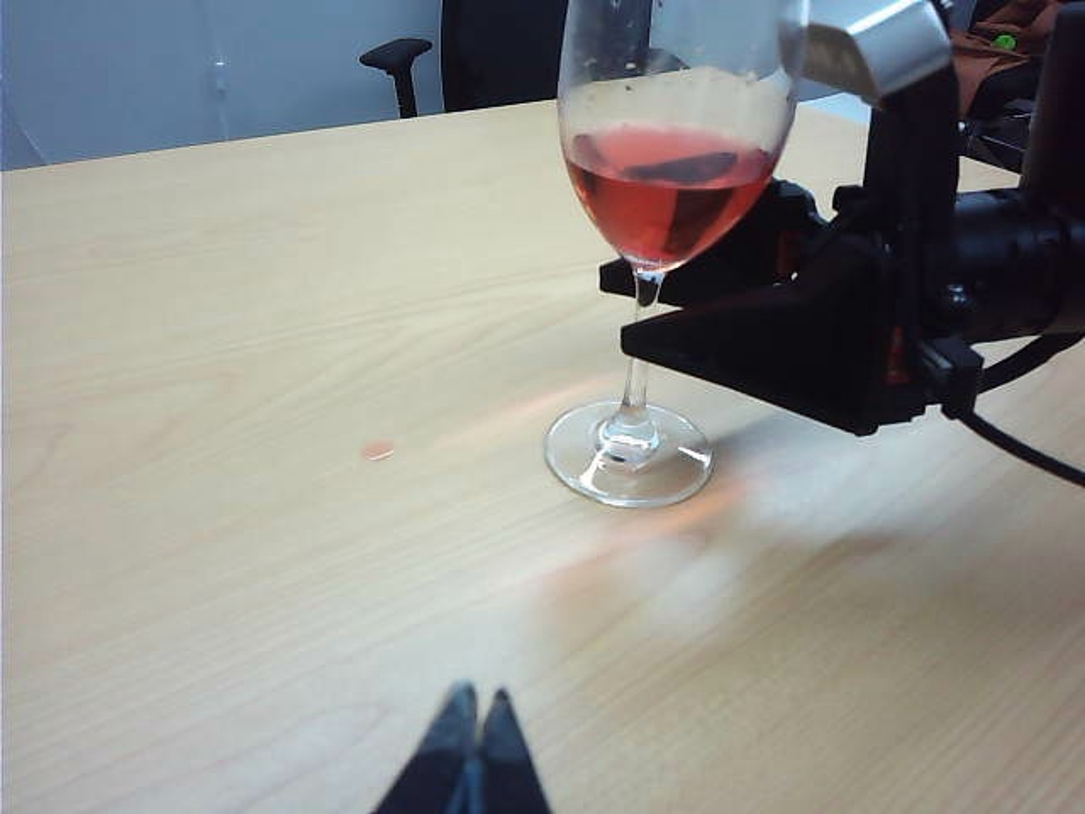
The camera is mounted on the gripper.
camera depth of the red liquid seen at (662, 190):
219 millimetres
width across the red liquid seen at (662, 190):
53 millimetres
